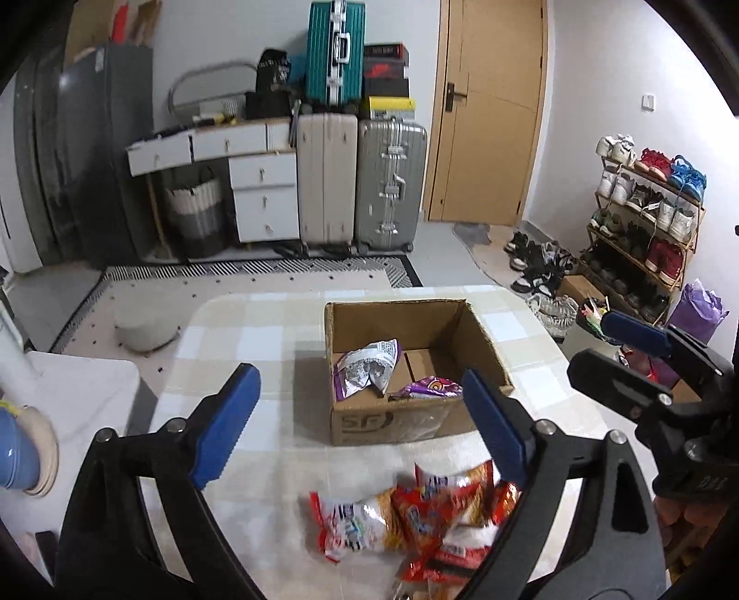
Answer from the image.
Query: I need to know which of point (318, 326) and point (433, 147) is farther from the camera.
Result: point (433, 147)
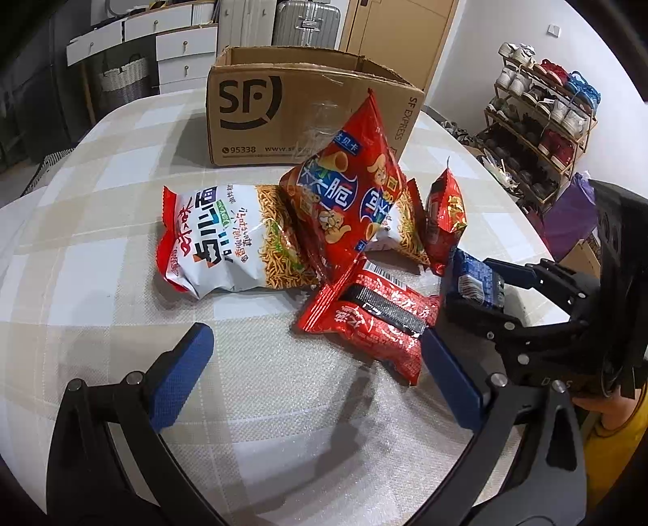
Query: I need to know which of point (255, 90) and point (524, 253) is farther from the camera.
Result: point (524, 253)
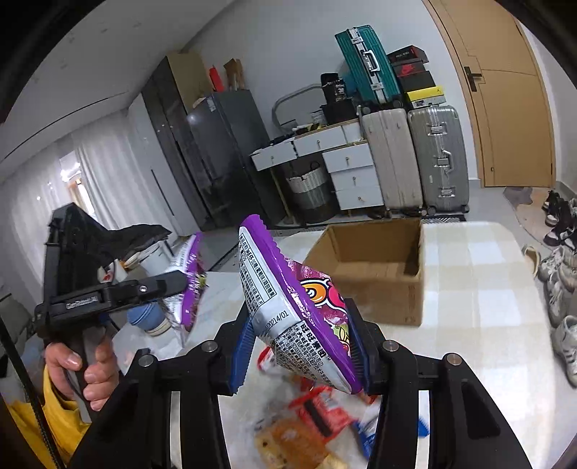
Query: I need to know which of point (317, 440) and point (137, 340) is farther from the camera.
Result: point (137, 340)
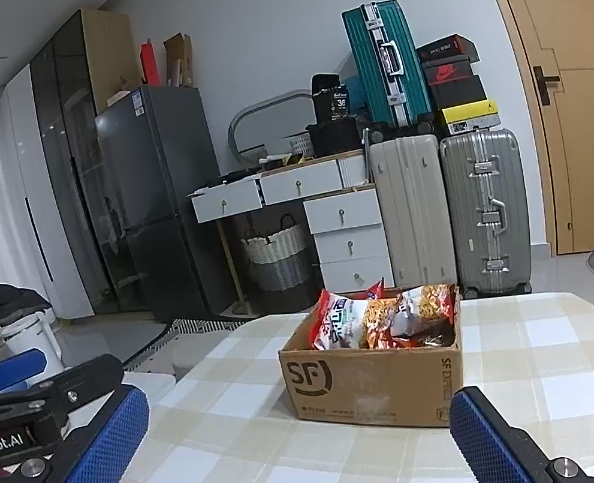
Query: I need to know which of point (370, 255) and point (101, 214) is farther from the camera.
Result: point (101, 214)
